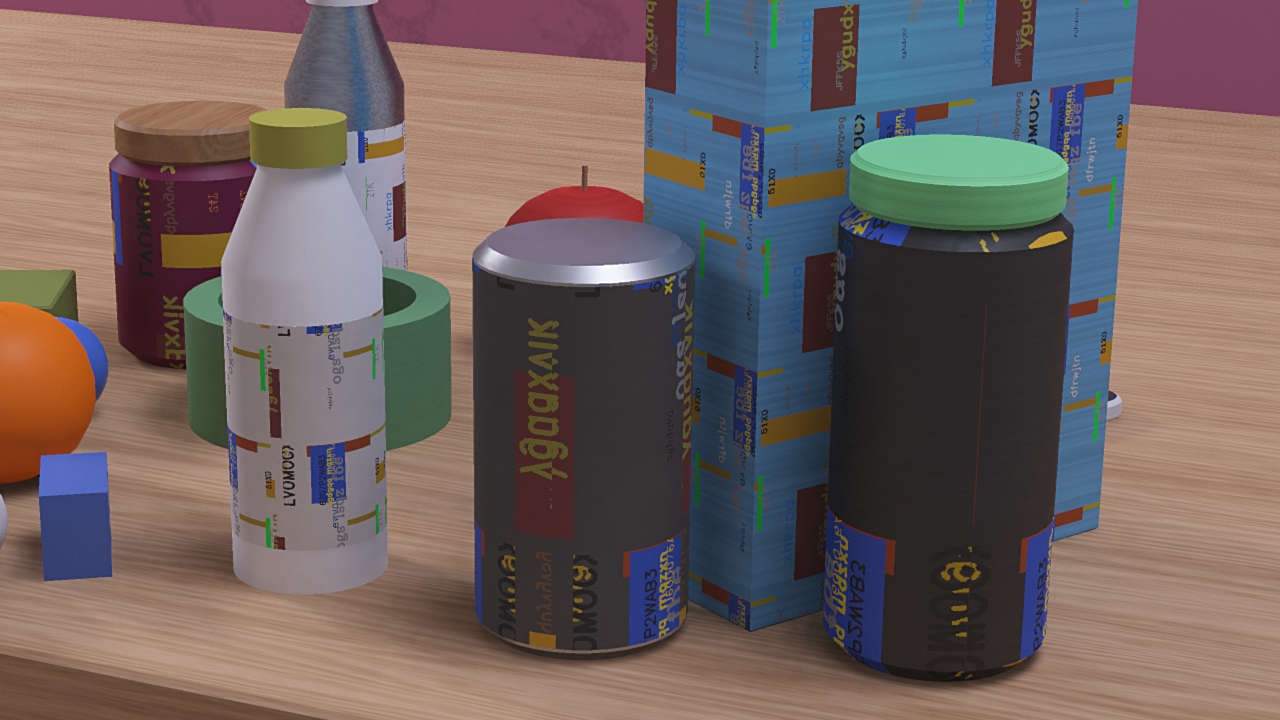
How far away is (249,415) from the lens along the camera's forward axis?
74.1 centimetres

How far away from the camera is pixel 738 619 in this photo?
732 millimetres

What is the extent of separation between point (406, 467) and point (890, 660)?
0.242 m

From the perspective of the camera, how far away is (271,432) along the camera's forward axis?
2.422ft

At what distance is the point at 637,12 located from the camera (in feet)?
5.521

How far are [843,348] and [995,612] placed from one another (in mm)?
89

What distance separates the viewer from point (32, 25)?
71.40 inches

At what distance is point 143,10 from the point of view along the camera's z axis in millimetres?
1839

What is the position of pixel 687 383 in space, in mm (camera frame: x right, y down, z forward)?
(14, 7, 702)

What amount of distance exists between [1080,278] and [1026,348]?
0.122m

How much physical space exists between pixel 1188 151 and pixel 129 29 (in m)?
0.823

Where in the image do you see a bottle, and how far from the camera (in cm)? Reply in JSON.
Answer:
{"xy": [304, 366], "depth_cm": 73.1}

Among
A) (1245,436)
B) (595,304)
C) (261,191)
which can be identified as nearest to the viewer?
(595,304)

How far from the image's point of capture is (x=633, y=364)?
68.0cm

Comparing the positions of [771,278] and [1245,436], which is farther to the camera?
[1245,436]

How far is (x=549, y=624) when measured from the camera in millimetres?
701

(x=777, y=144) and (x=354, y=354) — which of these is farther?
(x=354, y=354)

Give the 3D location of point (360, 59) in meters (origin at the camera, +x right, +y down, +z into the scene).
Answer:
(-0.116, -0.125, 0.982)
